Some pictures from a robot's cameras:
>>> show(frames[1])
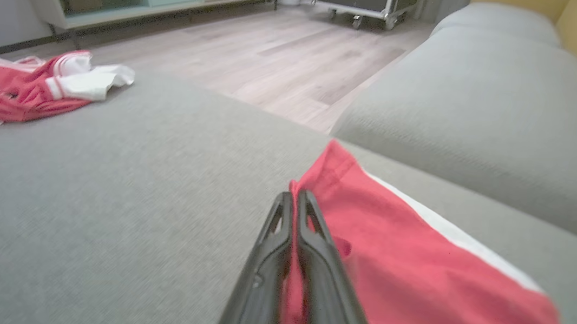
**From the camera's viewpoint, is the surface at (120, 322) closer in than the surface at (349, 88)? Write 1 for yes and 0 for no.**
1

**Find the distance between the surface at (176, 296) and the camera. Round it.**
About 0.18 metres.

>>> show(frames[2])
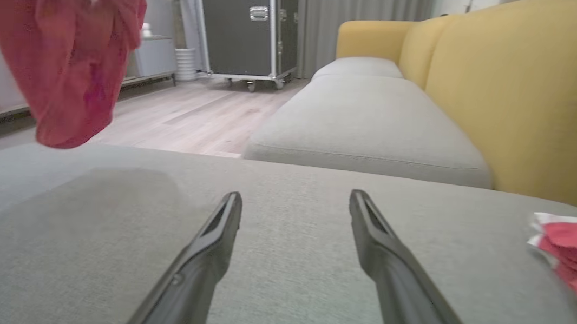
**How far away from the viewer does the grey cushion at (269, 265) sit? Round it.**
About 0.23 metres.

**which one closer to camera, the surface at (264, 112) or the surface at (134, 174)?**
The surface at (134, 174).

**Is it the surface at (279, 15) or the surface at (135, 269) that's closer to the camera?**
The surface at (135, 269).

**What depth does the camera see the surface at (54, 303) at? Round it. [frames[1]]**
About 0.18 metres.

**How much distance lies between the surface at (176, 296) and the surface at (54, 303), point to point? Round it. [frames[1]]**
About 0.09 metres.

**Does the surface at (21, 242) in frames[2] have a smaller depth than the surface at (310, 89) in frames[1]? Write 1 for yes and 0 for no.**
1

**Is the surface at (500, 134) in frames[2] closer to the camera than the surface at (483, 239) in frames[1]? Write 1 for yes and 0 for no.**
0

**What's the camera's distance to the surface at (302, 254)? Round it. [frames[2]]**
About 0.24 metres.

